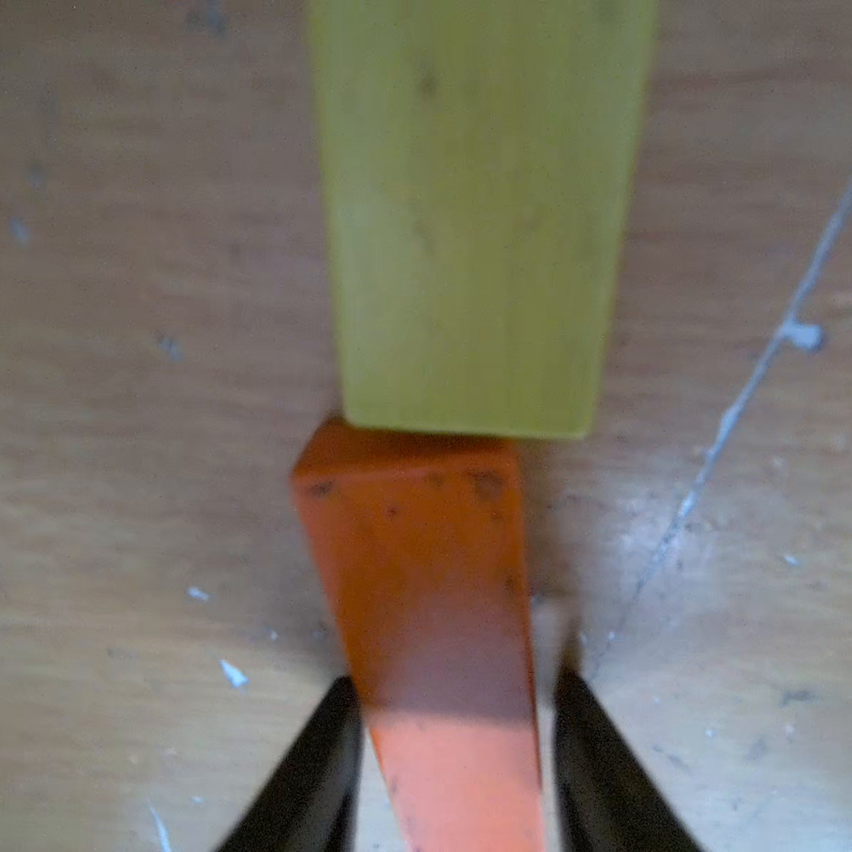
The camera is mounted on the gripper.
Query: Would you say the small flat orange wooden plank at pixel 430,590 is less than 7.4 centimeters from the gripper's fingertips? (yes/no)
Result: yes
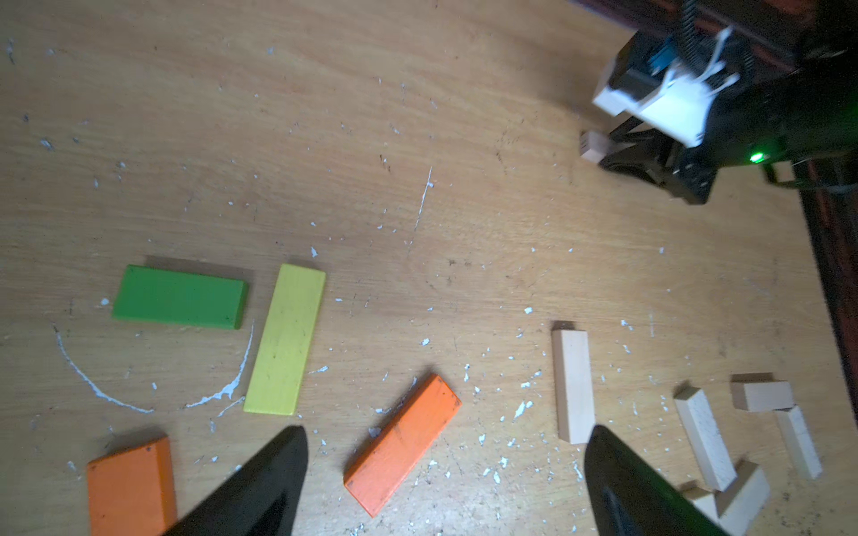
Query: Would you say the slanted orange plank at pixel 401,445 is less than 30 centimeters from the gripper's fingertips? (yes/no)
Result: yes
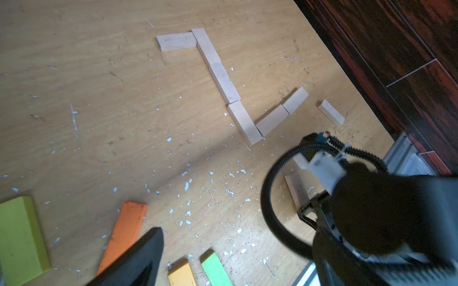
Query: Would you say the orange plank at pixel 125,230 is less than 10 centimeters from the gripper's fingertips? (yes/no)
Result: no
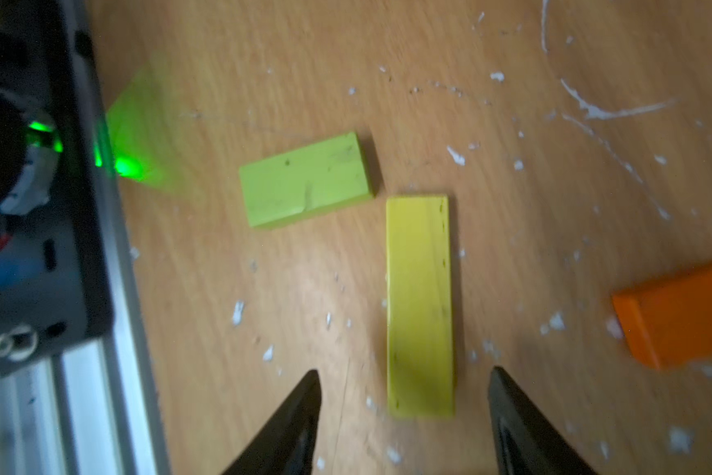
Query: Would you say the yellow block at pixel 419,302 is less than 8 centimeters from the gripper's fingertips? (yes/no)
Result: yes
